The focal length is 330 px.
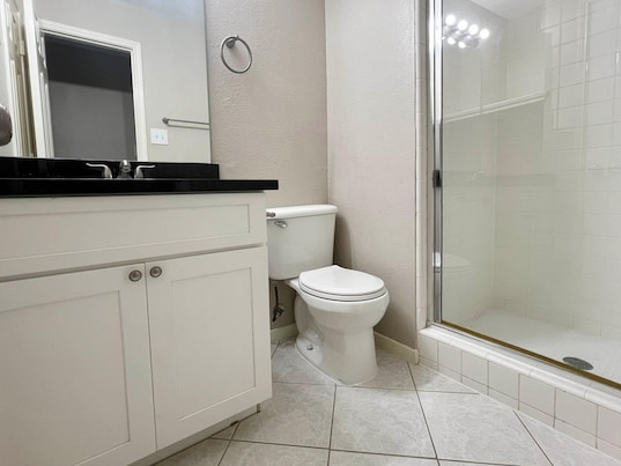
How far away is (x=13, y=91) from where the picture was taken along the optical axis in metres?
1.11

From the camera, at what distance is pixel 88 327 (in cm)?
82

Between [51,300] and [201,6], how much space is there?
1.33 m

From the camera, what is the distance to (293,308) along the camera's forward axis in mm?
1858

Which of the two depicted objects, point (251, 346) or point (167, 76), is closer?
point (251, 346)

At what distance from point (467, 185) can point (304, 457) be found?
4.62 ft

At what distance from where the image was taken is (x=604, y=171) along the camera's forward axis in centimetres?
154

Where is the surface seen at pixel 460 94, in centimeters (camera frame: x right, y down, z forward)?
(76, -70, 162)

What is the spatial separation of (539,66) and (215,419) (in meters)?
2.17

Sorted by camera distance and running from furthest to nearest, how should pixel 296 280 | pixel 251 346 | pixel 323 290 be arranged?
pixel 296 280, pixel 323 290, pixel 251 346

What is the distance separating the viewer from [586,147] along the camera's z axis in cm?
157

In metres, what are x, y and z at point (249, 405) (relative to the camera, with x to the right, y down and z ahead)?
(-0.20, 0.56, 1.12)

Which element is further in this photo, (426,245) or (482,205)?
(482,205)

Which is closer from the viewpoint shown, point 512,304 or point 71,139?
point 71,139

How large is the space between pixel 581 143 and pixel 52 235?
7.00ft

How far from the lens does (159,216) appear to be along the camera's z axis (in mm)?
893

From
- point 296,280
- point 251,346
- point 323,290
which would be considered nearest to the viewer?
point 251,346

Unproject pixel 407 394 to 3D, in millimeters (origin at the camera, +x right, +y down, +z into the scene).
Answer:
(385, 635, 1339)

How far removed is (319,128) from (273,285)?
90 centimetres

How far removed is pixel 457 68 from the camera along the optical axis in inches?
61.8

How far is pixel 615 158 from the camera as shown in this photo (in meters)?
1.49

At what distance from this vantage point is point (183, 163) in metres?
1.42

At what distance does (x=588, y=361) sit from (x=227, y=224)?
58.9 inches
